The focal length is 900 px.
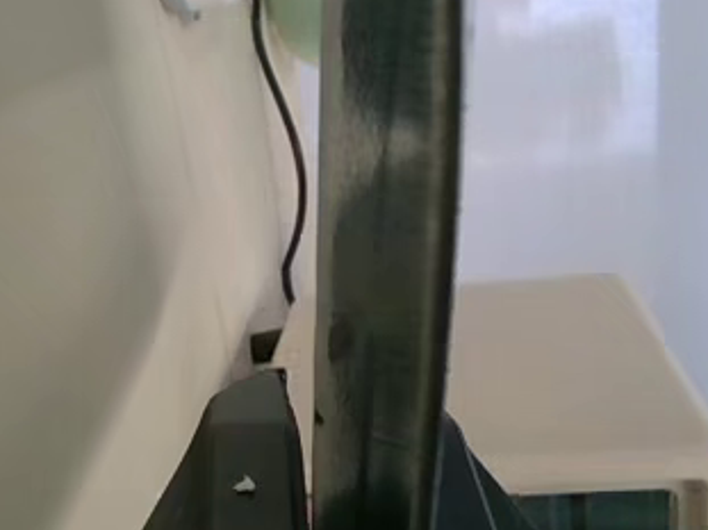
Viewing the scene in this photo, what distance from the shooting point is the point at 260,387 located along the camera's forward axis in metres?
0.09

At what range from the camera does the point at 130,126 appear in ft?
1.03

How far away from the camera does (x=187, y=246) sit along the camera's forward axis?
377 mm

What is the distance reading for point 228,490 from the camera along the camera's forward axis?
0.241 feet

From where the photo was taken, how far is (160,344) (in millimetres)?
320

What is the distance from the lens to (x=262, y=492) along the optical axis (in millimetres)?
74
